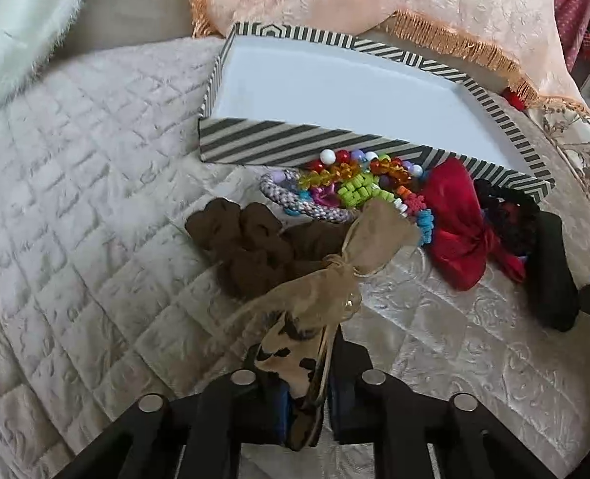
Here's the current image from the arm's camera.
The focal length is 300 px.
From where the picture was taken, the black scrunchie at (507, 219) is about 17 centimetres away.
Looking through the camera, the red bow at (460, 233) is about 17 centimetres away.
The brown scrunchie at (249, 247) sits 14 centimetres from the camera.
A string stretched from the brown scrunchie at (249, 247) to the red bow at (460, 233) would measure 13 centimetres.
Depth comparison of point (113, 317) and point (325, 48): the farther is point (325, 48).
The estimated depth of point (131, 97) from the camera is 23 centimetres.
